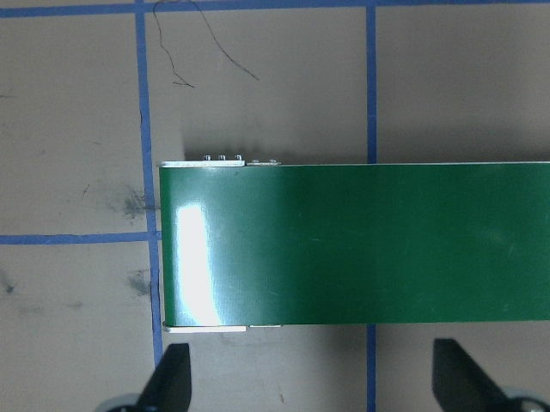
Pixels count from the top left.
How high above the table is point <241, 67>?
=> 0.000 meters
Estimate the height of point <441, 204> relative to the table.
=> 0.068 meters
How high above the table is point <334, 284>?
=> 0.071 meters
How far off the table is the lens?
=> 0.433 meters
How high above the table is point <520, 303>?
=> 0.069 meters
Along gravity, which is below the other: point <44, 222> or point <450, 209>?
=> Point <44, 222>
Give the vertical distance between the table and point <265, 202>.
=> 0.069 meters
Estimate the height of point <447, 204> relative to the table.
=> 0.068 meters
